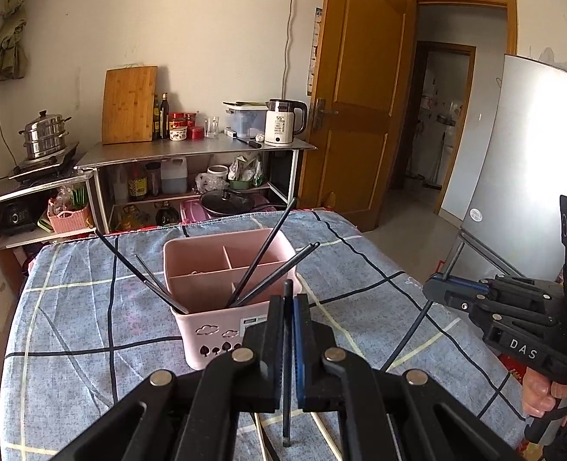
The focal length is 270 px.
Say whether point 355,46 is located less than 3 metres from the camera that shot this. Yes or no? Yes
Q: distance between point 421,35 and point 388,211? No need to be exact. Around 2.2 metres, point to point.
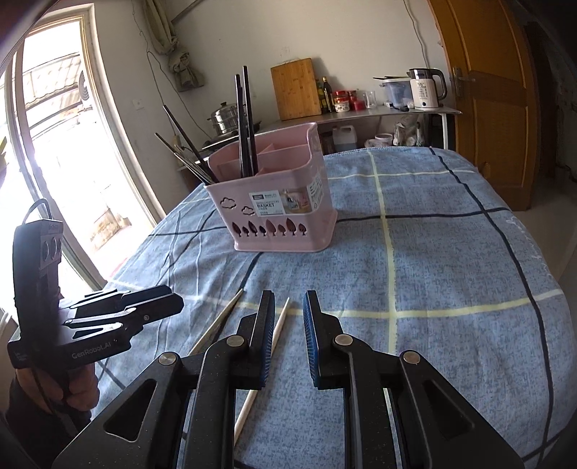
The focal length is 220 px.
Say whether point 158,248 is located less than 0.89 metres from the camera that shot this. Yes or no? Yes
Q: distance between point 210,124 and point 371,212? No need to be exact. Around 1.8 metres, point to point.
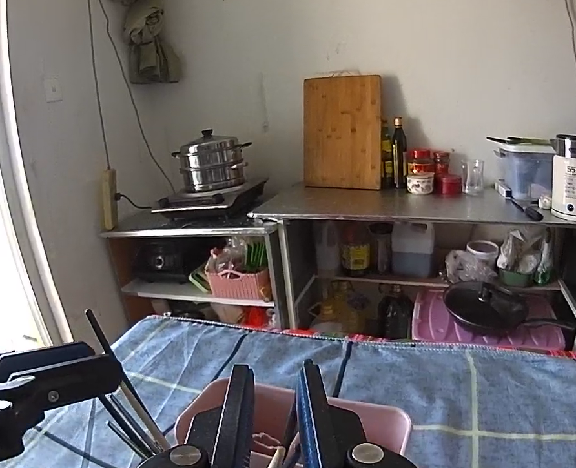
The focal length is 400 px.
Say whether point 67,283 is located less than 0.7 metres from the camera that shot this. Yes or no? No
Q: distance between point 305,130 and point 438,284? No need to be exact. Around 0.8 metres, point to point.
